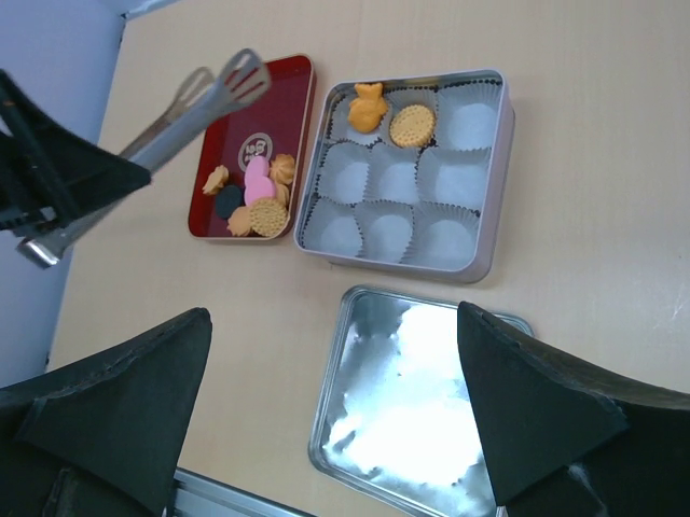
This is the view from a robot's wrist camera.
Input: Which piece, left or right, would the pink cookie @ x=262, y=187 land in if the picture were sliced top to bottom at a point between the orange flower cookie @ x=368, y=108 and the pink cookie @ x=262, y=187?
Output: Left.
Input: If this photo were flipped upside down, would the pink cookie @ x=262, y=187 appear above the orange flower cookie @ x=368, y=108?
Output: Yes.
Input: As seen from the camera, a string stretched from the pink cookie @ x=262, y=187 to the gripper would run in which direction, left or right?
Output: Right.
